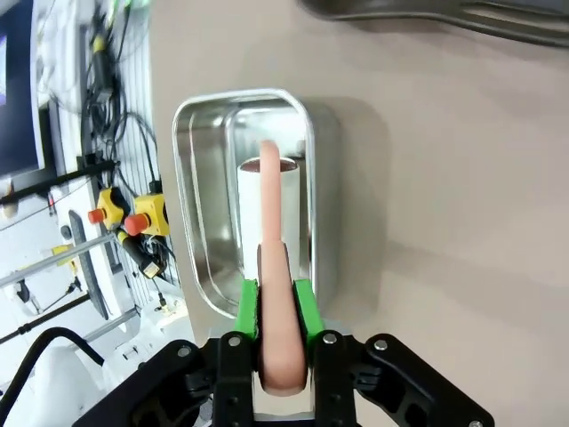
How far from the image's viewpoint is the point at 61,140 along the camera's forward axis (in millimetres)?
860

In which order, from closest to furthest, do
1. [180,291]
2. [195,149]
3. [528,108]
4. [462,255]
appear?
[528,108], [462,255], [195,149], [180,291]

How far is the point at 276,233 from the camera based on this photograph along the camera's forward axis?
17.8 cm

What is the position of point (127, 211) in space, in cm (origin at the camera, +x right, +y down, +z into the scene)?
(-40.3, -1.9, 75.2)

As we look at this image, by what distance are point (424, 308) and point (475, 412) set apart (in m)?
0.17

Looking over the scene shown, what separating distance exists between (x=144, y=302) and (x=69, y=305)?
0.55 metres

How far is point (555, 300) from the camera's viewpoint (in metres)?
0.16

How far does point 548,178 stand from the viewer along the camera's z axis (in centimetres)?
14.6

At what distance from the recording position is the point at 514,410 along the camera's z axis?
7.61 inches

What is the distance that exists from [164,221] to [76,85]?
50.5 centimetres

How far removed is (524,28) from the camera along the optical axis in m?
0.10

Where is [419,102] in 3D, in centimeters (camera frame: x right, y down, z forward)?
(8.3, -7.2, 18.1)

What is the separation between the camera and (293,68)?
22.5 centimetres

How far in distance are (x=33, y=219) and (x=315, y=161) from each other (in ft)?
5.86

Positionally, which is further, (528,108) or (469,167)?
(469,167)

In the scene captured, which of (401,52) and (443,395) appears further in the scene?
(401,52)

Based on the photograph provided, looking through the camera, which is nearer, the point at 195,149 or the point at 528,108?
the point at 528,108

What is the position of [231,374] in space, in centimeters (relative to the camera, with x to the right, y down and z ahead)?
(-1.6, 4.7, 8.8)

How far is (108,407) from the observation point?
70mm

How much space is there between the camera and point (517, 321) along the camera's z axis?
0.18m

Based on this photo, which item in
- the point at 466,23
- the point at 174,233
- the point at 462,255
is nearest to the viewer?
the point at 466,23

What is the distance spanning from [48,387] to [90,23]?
85.0 centimetres

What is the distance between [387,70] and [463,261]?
137mm
